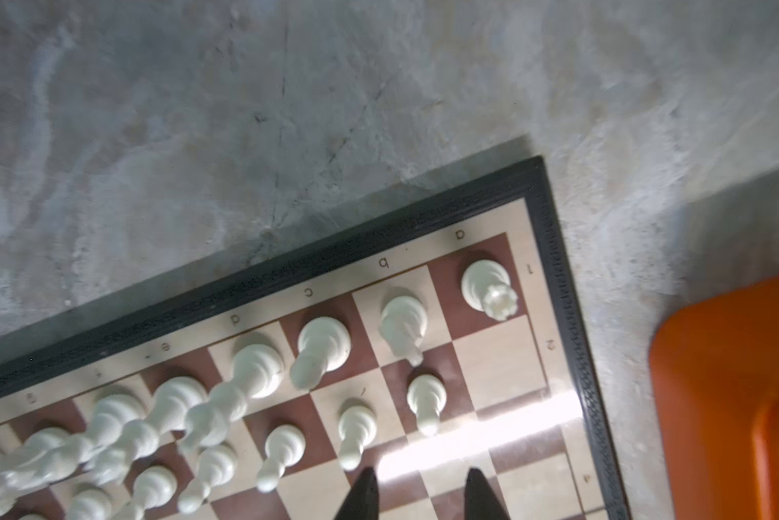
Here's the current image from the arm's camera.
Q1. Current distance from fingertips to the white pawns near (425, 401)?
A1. The gap between the jaw tips and the white pawns near (425, 401) is about 4.2 cm.

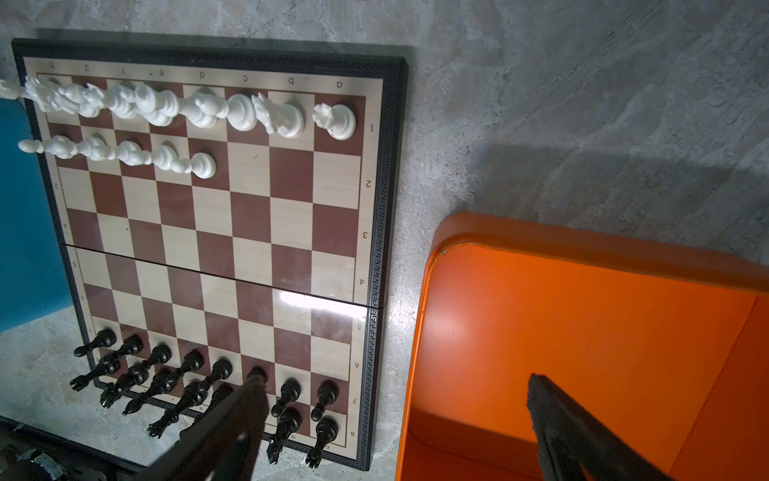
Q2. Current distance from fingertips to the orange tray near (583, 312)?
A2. The gap between the jaw tips and the orange tray near (583, 312) is about 14.4 cm.

